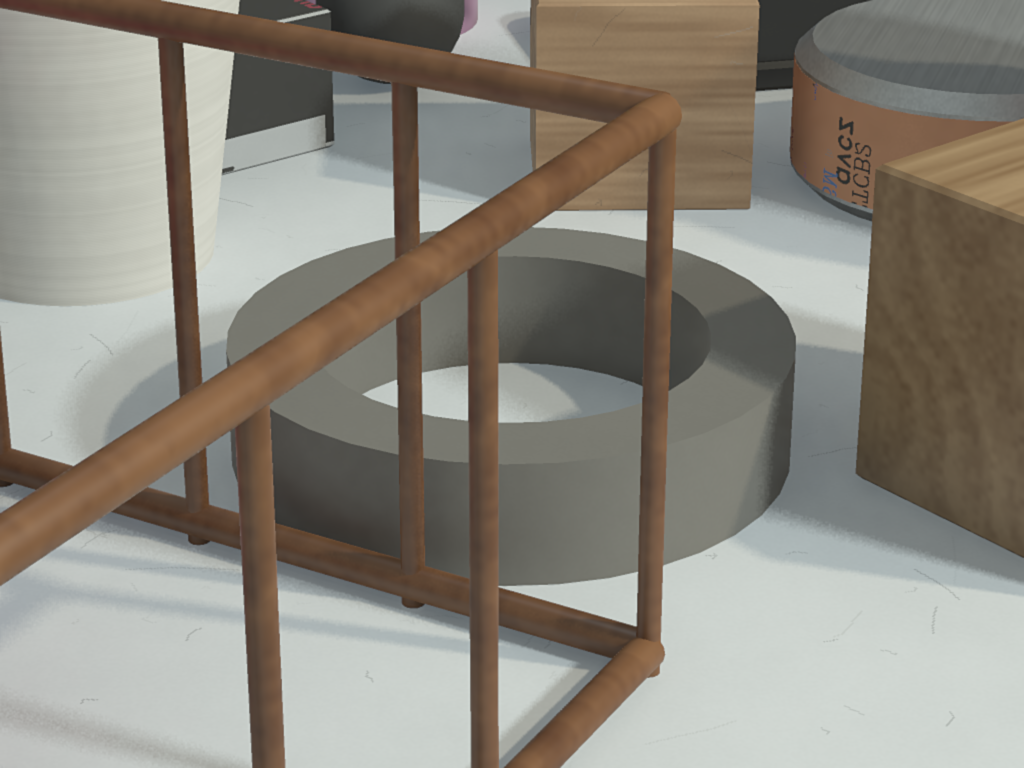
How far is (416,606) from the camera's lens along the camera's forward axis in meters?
0.44

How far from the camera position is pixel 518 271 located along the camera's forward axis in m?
0.53

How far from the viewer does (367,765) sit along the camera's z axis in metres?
0.40

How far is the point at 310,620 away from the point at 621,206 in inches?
7.79

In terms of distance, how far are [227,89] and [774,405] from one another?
16.2 cm

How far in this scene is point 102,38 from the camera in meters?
0.53

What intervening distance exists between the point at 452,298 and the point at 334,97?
172 millimetres

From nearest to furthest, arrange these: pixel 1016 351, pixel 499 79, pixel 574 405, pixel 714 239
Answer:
pixel 499 79
pixel 1016 351
pixel 574 405
pixel 714 239

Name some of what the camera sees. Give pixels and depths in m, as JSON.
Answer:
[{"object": "cube", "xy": [661, 58], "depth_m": 0.595}]

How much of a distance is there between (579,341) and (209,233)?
3.85 inches

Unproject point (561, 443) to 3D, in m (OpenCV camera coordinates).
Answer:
(0.009, 0.010, 0.448)

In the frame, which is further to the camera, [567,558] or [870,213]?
[870,213]

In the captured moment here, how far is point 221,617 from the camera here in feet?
1.45

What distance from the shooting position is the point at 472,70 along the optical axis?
1.297 ft

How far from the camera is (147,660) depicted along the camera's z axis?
0.43 meters

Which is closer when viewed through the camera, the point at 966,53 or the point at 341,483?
the point at 341,483

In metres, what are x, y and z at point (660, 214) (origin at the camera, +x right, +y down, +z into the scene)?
(0.022, -0.026, 0.389)

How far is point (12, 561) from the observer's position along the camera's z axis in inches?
10.29
